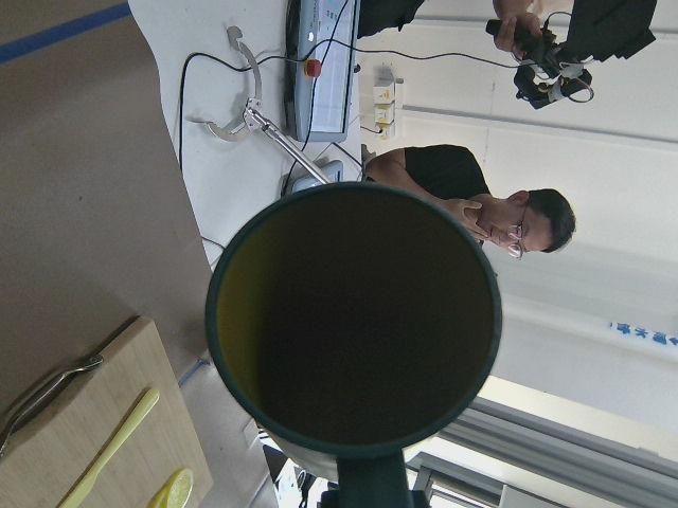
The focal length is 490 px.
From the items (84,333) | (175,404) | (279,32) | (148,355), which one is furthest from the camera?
(279,32)

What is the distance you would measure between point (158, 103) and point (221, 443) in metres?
0.498

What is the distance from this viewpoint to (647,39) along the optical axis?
31.00 inches

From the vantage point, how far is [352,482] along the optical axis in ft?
0.342

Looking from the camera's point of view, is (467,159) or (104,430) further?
(467,159)

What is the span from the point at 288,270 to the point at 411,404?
6.6cm

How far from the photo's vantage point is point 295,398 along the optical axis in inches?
7.31

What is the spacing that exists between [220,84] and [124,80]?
0.980 feet

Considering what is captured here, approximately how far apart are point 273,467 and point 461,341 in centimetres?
105.1

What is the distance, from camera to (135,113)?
17.41 inches

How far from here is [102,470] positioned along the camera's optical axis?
0.485 m

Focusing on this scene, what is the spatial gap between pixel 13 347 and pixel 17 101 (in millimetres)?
189

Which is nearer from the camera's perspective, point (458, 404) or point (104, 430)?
point (458, 404)

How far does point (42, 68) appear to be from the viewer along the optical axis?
358 millimetres

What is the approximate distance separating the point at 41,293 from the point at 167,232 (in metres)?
0.144

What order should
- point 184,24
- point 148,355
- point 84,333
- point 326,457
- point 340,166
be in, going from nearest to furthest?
point 326,457 < point 84,333 < point 148,355 < point 184,24 < point 340,166

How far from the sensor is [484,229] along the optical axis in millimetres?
1602

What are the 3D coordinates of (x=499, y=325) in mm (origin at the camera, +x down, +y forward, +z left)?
(17, 120, -39)

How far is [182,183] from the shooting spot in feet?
1.709

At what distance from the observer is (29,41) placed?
345 mm

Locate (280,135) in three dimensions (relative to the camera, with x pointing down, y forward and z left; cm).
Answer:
(-20.2, 82.1, 9.9)

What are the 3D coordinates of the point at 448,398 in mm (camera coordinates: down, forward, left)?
(44, 152, -34)

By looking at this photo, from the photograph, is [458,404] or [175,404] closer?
[458,404]
